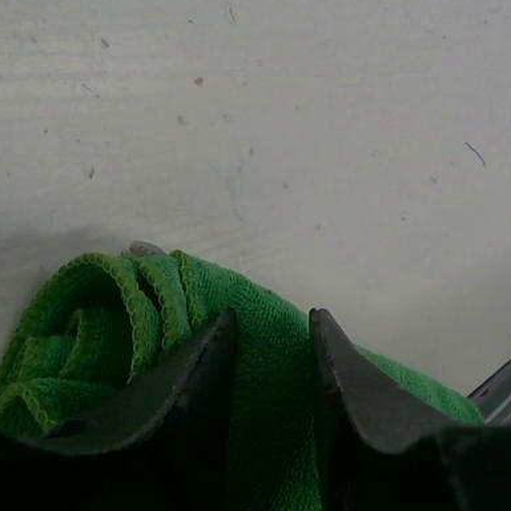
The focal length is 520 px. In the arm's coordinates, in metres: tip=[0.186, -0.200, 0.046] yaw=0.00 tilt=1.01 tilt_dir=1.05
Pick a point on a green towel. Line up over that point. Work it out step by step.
Green towel: pixel (108, 318)
Going straight down, the gripper lands at: (265, 314)
Gap right in the image ≈ -0.039 m
Gap up in the image ≈ 0.000 m
Image right, in the arm's axes = (cos(yaw), sin(yaw)) = (cos(0.00), sin(0.00)) = (1.000, 0.000)
Image up, in the arm's axes = (-sin(yaw), cos(yaw)) = (0.000, 1.000)
Move = gap right × image right + gap up × image up = -0.039 × (1.000, 0.000) + 0.000 × (0.000, 1.000) = (-0.039, 0.000) m
Goal = tip + move = (0.186, -0.200) + (-0.039, 0.000) = (0.147, -0.200) m
Distance to move = √((-0.039)² + 0.000²) = 0.039 m
Lined up before the move (within 0.02 m)? 0.039 ≥ 0.02, so no
